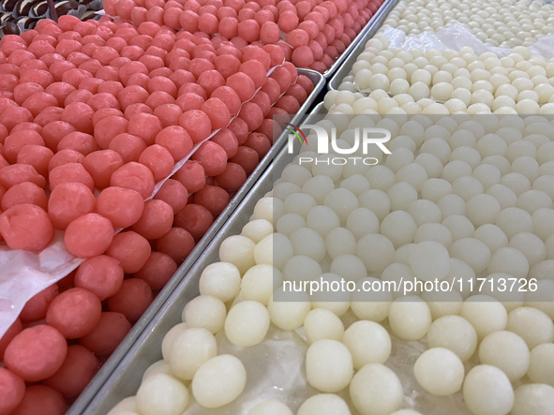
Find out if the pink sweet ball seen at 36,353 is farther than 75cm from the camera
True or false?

False.

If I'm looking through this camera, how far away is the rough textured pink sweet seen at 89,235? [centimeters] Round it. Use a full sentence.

From where the picture was taken, the rough textured pink sweet seen at 89,235 is about 39cm away.

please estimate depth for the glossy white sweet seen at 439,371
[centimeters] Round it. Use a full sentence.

The depth of the glossy white sweet seen at 439,371 is 32cm.

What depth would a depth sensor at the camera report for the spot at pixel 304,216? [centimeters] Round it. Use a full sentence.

The camera sees the spot at pixel 304,216 at a depth of 44cm.

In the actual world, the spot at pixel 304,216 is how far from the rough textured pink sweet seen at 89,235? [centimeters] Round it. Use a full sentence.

A straight line from the spot at pixel 304,216 to the rough textured pink sweet seen at 89,235 would be 18cm long.

